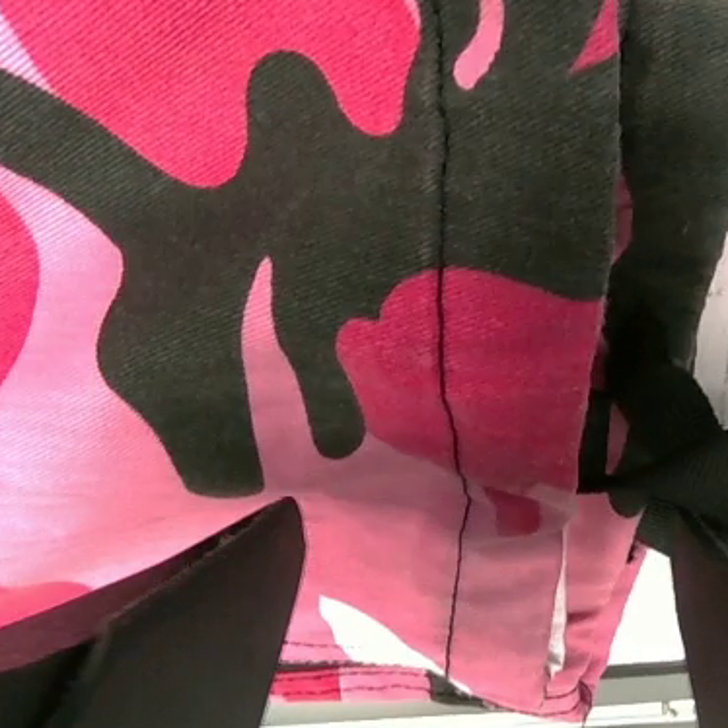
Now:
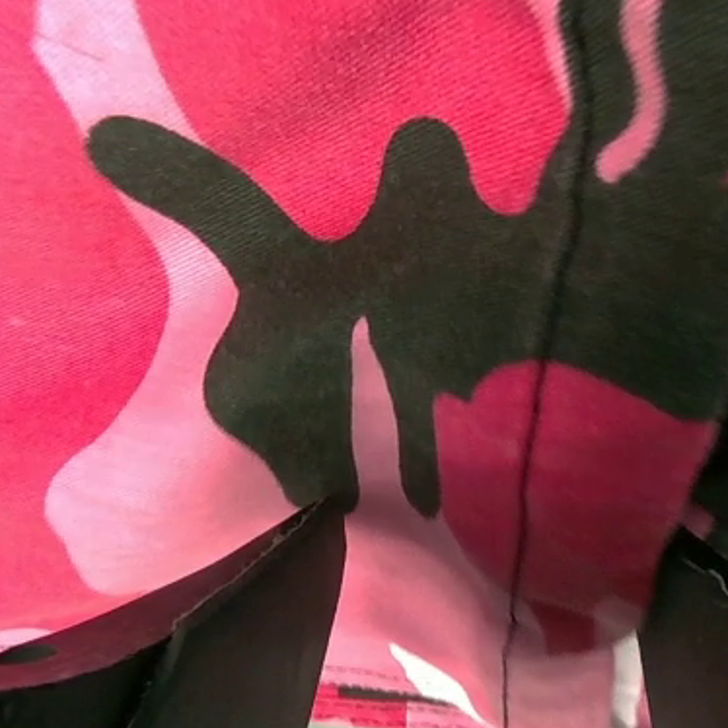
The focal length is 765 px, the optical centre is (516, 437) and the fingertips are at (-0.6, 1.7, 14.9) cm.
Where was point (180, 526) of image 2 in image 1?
[79, 502]
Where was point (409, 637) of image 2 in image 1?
[337, 585]
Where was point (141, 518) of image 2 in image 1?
[35, 499]
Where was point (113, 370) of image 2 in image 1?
out of view
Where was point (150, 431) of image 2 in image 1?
[38, 402]
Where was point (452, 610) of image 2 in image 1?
[381, 542]
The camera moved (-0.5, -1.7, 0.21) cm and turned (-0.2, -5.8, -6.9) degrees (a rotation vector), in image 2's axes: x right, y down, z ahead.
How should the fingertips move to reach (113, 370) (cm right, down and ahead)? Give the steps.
Match in image 1: out of view, so can't triangulate
Depth ≈ 13.2 cm
Right of the camera = (x - centre x) * depth / focal length = (113 - 516) * 13.2 / 765 = -7.0 cm
Down from the camera = (y - centre y) * depth / focal length = (370 - 437) * 13.2 / 765 = -1.2 cm
From the fingertips = (right, down, depth) - fingertips = (-7.0, -1.2, 13.2) - (-0.6, 1.7, 14.9) = (-6.4, -2.9, -1.7) cm
Between the fingers? no
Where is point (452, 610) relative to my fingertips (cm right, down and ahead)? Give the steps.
Match in image 1: (381, 542)
Lens distortion: small
Corrected for the turn = (381, 542) rotated by (0.2, 5.8, 6.9) degrees = (448, 526)
Disparity in y = 526 - 610 = -84 px
Pixels from centre = 526 - 437 = 89 px
Depth = (focal length * move down - pixels from centre * move ahead) / disparity = (765 * (-1.7) - 89 * 0.21) / (-84) = (-1300.5 - 18.69) / (-84) = -1319.19 / (-84) = 15.7 cm
Right of the camera = (x - centre x) * depth / focal length = (452 - 516) * 15.7 / 765 = -1.3 cm
Down from the camera = (y - centre y) * depth / focal length = (610 - 437) * 15.7 / 765 = 3.6 cm
From the fingertips = (right, down, depth) - fingertips = (-1.3, 3.6, 15.7) - (-0.6, 1.7, 14.9) = (-0.7, 1.9, 0.8) cm
Between the fingers? maybe
